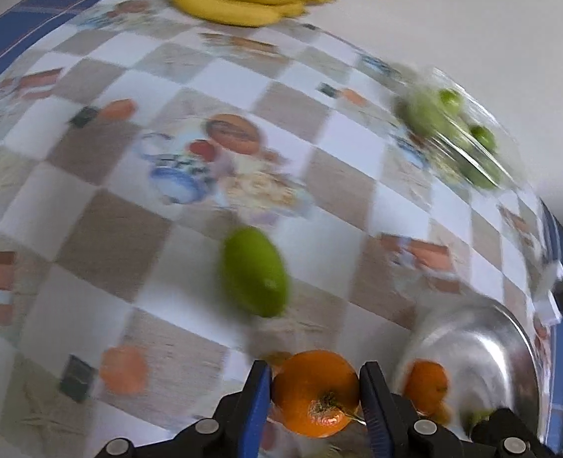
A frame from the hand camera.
Straight-line distance, pixel (561, 201) to pixel (222, 192)? In m, please. Roughly is fine. approx. 0.63 metres
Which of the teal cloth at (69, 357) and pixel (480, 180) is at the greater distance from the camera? I don't see the teal cloth anywhere in the frame.
I want to know how far the checkered tablecloth at (107, 236) is from the camera. In m, please. Roughly is fine. approx. 0.18 metres
How far from the camera would you say the steel bowl at (512, 336) is? In m, please. Roughly is fine. approx. 0.23 metres
